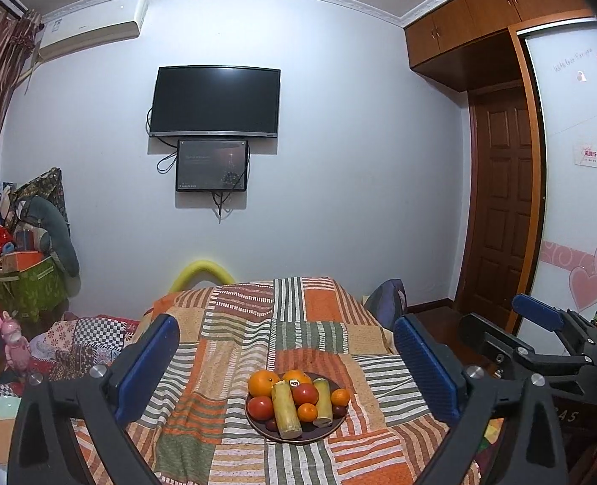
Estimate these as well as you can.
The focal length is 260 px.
### Give me the depth of the television near (216, 102).
around 1.23 m

### Say whether the dark round plate near (264, 432) is located less than 0.23 m from the camera that shot this. Write 1 for yes and 0 for no.
0

### Guess how far the smaller screen near (212, 164) is from the lens.
around 1.30 m

### what is distance of the wooden door near (499, 197) to the camera
around 1.61 m

### Estimate how far from the lens point (499, 302) is.
around 1.60 m

